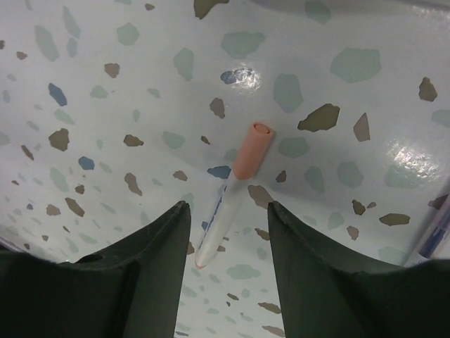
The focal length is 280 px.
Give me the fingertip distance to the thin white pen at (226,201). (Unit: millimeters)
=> Around 29 millimetres.
